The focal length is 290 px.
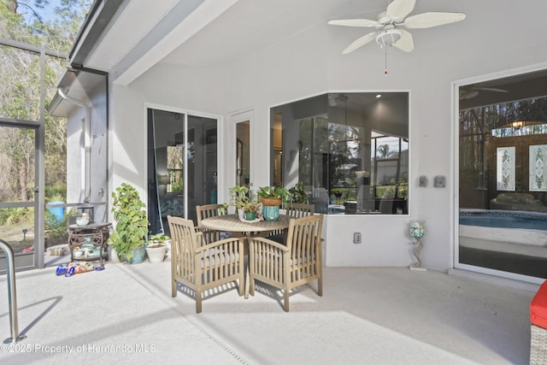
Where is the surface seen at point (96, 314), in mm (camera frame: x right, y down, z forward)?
(-1665, 1236, 2688)

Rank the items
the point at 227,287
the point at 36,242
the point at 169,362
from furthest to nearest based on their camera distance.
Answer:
the point at 36,242 > the point at 227,287 > the point at 169,362

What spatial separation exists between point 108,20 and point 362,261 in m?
4.31

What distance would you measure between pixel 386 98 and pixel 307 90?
1.18 metres

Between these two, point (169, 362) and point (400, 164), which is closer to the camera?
point (169, 362)

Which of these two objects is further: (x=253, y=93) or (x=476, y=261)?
(x=253, y=93)

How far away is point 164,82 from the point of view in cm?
485

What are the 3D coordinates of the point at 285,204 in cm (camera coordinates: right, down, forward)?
(19, 37, 477)

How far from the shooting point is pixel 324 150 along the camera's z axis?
4.33 m

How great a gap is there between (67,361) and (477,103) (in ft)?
16.4

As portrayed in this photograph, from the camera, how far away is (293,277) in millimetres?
2824

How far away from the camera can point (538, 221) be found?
3301 mm

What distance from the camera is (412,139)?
415 cm

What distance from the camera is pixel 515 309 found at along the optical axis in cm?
279

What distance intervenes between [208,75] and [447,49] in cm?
398

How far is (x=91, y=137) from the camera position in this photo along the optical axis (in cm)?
486

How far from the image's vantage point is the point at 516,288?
332 cm

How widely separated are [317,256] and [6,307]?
3.17 m

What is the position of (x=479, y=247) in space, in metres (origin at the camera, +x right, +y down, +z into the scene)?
(2.69, 0.85, 3.75)

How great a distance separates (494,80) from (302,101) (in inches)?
99.2

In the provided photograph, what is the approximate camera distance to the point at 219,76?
224 inches

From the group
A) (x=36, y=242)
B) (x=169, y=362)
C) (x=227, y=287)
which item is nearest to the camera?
(x=169, y=362)
